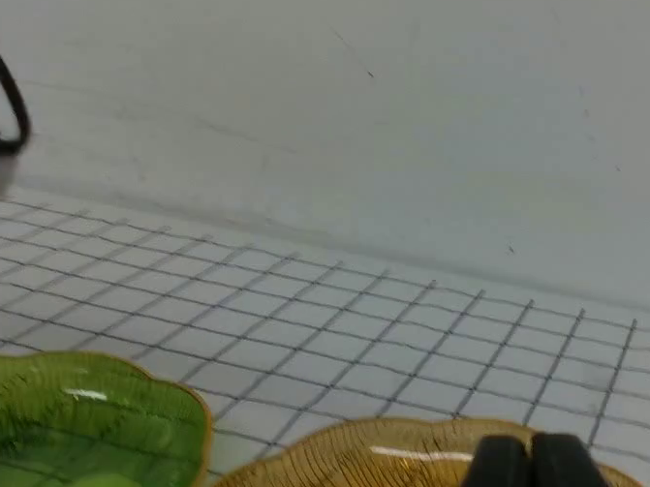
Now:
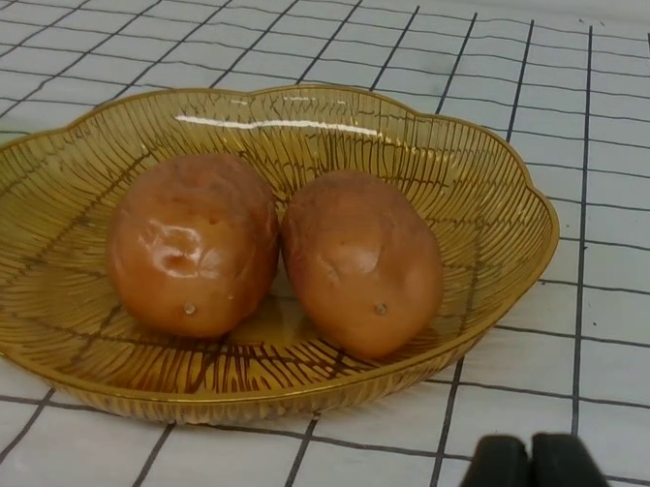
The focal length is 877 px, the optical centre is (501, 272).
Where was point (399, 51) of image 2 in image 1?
[562, 361]
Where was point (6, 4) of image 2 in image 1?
[234, 291]
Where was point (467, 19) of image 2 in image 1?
[626, 327]
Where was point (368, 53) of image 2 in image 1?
[535, 362]
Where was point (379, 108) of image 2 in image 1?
hidden
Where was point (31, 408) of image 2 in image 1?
out of view
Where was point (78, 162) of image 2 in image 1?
[280, 478]
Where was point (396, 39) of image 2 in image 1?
[561, 346]
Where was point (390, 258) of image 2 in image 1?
out of view
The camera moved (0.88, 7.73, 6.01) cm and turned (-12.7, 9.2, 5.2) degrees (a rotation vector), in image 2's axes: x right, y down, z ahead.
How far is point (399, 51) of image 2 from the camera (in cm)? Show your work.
Match in image 1: (562, 361)
Lens distortion: small
With the camera's turn undone = (562, 361) rotated by (12.7, -9.2, -5.2) degrees = (419, 166)
Shift in y = 166 - 51 = 115 px
Pixels from centre = 166 - 272 = -106 px
Depth = (focal length * move down - pixels from centre * move ahead) / shift = (877 * 7.73 - (-106) * 6.01) / 115 = (6779.21 - (-637.06)) / 115 = 7416.27 / 115 = 64.5 cm
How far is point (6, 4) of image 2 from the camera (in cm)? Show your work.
Match in image 1: (234, 291)
Lens distortion: small
With the camera's turn undone = (234, 291) rotated by (12.7, -9.2, -5.2) degrees = (58, 122)
Shift in y = 122 - 4 = 118 px
Pixels from centre = 122 - 272 = -150 px
Depth = (focal length * move down - pixels from centre * move ahead) / shift = (877 * 7.73 - (-150) * 6.01) / 118 = (6779.21 - (-901.5)) / 118 = 7680.71 / 118 = 65.1 cm
